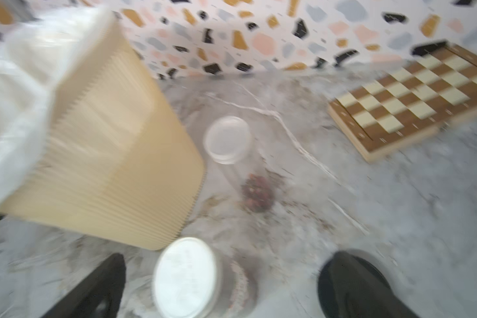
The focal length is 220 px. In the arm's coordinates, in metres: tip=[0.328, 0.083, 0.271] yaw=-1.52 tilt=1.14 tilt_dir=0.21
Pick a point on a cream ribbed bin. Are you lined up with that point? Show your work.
Cream ribbed bin: at (113, 184)
Spot straight below the gripper: (293, 302)
Gap right in the image ~ -0.174 m
Gap up in the image ~ 0.099 m
Image right, in the arm's axes = (cos(yaw), sin(yaw)) = (cos(-1.52), sin(-1.52)) = (0.051, -0.999)
Image up, in the arm's axes = (-sin(yaw), cos(yaw)) = (0.999, 0.051)
Move = gap right * image right + gap up * image up = -0.174 * (0.051, -0.999) + 0.099 * (0.999, 0.051) = (0.090, 0.179) m
Goal = tip + move = (0.328, 0.083) + (0.090, 0.179) = (0.418, 0.262) m
Length of the move = sqrt(0.090**2 + 0.179**2) = 0.200 m
Lined up (within 0.02 m)? 0.200 >= 0.02, so no
